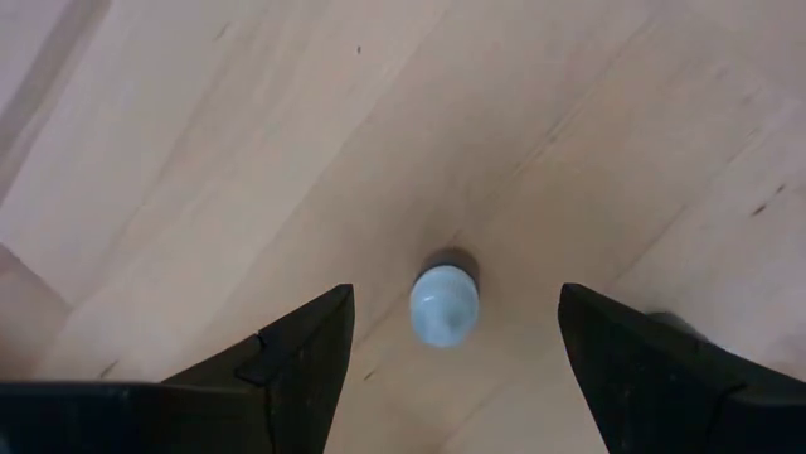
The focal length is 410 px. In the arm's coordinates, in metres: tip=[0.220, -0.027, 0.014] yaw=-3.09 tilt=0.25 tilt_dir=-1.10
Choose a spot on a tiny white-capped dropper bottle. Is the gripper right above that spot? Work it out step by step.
Tiny white-capped dropper bottle: pixel (443, 307)
Going straight down, the gripper lands at: (444, 302)
Error right in the image ≈ 0.000 m
Error up in the image ≈ 0.000 m
Image right, in the arm's axes = (cos(yaw), sin(yaw)) = (cos(-3.09), sin(-3.09)) = (-0.999, -0.052)
Image up, in the arm's axes = (-sin(yaw), cos(yaw)) = (0.052, -0.999)
Move = error right × image right + error up × image up = 0.000 × (-0.999, -0.052) + 0.000 × (0.052, -0.999) = (0.000, 0.000) m
Target = tip + move = (0.220, -0.027) + (0.000, 0.000) = (0.220, -0.027) m
Distance to move = √(0.000² + 0.000²) = 0.000 m
Lined up (within 0.02 m)? 0.000 < 0.02, so yes
